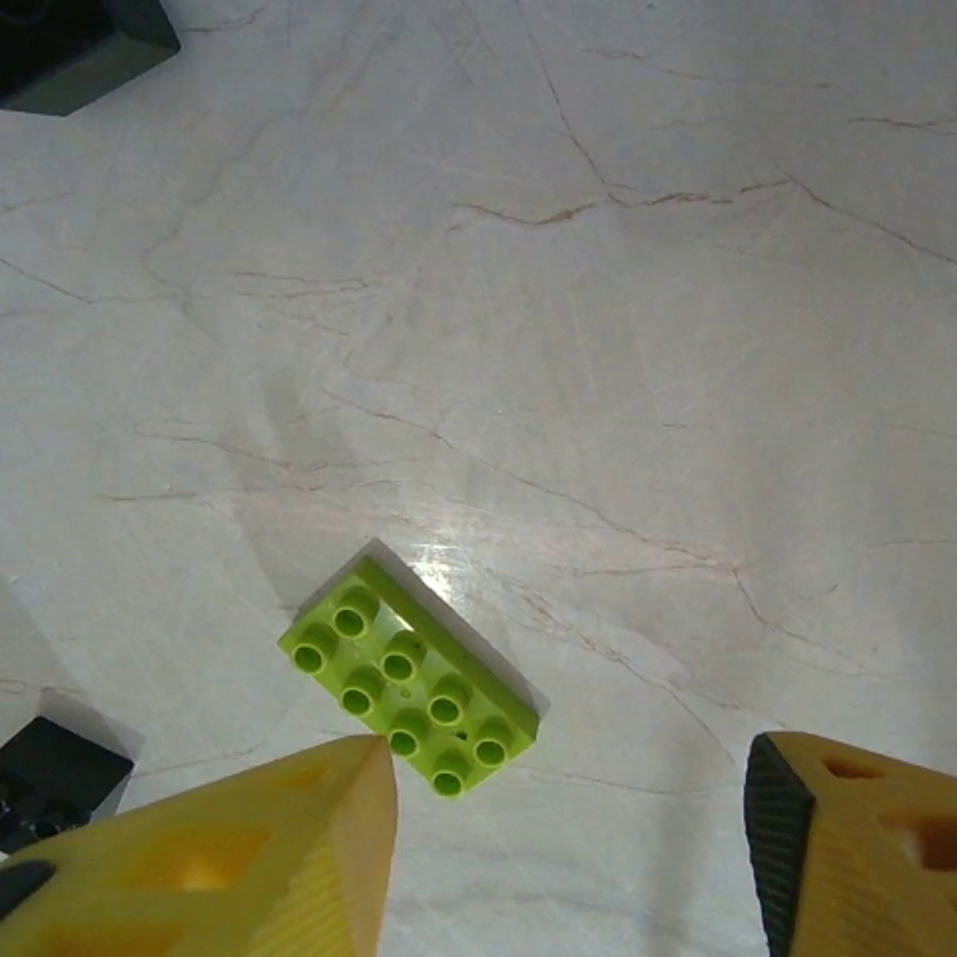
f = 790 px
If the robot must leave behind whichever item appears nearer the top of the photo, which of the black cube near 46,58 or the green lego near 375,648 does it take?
the green lego
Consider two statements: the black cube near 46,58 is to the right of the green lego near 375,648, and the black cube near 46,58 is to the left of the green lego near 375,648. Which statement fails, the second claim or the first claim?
the first claim
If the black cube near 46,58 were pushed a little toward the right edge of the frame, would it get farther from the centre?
no
